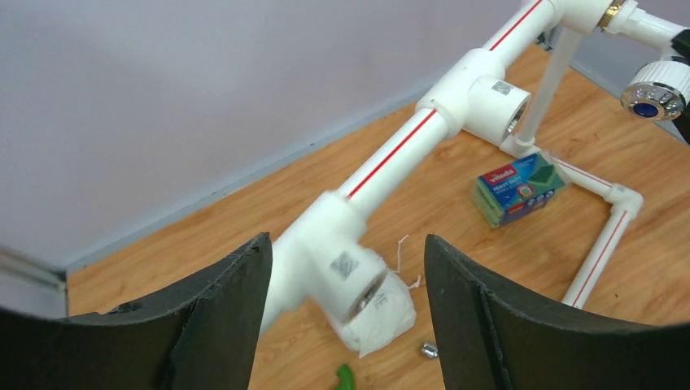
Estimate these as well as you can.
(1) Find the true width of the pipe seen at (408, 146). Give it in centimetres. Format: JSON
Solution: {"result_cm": 2.4}
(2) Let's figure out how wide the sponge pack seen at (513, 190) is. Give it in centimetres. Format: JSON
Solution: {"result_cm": 8.6}
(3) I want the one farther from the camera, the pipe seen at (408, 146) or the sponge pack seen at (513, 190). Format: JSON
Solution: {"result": "sponge pack"}
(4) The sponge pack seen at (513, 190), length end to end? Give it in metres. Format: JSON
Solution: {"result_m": 0.138}
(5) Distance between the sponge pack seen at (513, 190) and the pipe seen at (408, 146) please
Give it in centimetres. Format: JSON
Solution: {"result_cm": 41.0}
